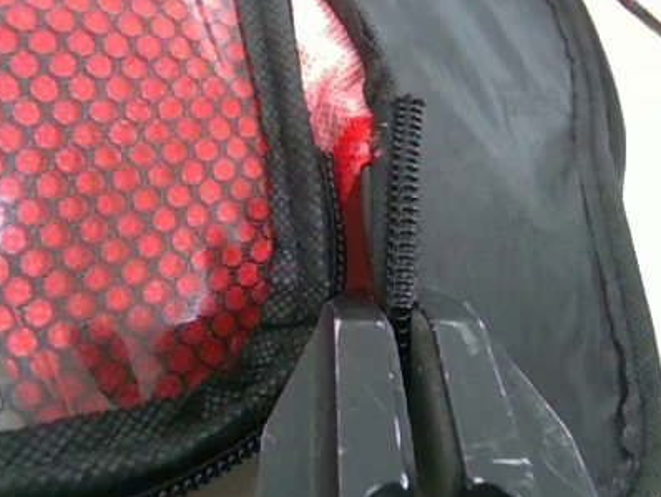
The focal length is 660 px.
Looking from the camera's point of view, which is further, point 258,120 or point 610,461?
point 610,461

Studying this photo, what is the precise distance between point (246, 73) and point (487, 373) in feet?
0.23

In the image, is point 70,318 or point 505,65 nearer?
point 70,318

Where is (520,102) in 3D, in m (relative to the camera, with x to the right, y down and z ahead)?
(0.070, -0.054, 0.241)

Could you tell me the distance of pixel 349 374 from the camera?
0.07 metres

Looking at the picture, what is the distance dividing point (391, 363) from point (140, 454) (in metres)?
0.04

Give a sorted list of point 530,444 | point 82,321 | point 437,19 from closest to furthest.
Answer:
point 530,444
point 82,321
point 437,19

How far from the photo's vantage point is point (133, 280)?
9.3 centimetres

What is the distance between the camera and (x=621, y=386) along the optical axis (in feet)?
0.60

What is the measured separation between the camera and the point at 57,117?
0.326ft

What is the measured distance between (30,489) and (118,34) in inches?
2.69

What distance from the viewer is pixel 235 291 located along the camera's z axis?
0.328 feet

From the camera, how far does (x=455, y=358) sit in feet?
0.24

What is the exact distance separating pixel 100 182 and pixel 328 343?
0.04 metres

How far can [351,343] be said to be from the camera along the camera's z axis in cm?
7.2

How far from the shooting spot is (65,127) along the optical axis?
9.9 cm

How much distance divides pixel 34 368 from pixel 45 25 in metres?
0.05

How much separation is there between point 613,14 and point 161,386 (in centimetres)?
37.8

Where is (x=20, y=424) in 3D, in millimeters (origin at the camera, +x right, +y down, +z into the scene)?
(-40, 23, 84)

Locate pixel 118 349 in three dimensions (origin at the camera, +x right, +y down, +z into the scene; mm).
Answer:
(-29, 14, 90)

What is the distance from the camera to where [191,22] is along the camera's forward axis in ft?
0.37

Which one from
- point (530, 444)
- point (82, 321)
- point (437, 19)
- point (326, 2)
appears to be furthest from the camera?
point (437, 19)

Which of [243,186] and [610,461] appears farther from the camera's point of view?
[610,461]
